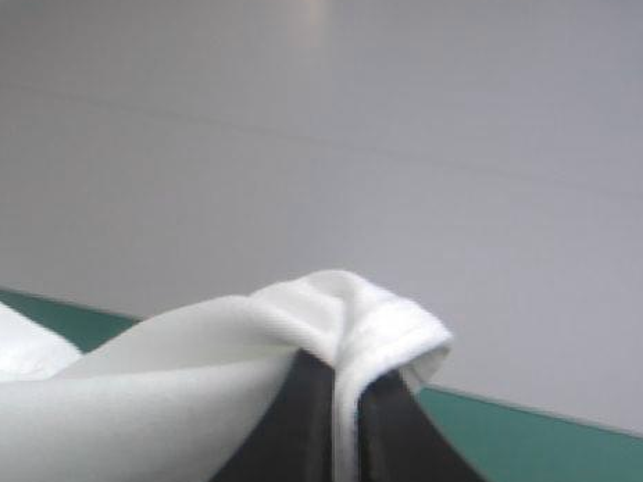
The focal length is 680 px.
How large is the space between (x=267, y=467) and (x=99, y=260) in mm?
1887

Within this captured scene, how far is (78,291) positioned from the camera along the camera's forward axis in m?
1.780

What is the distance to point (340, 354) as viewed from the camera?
11.0 cm

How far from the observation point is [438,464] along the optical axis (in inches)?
3.22

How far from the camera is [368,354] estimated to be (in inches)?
4.31

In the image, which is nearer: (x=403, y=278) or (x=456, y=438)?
(x=456, y=438)

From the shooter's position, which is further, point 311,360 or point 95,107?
point 95,107

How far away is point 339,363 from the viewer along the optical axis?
0.356 feet

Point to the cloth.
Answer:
(56, 457)

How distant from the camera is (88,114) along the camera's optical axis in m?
2.440

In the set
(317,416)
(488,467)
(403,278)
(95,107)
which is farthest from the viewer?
(95,107)

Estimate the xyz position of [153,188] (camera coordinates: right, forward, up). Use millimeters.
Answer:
(-521, 2131, 164)

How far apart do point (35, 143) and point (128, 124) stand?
1.009 feet

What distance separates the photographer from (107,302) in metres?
1.752

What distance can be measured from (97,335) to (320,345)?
66.4 cm

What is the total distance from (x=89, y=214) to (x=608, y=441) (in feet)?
5.515

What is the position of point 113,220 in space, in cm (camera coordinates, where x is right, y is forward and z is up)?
(-60.5, 200.6, 6.1)

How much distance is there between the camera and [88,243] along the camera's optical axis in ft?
6.306
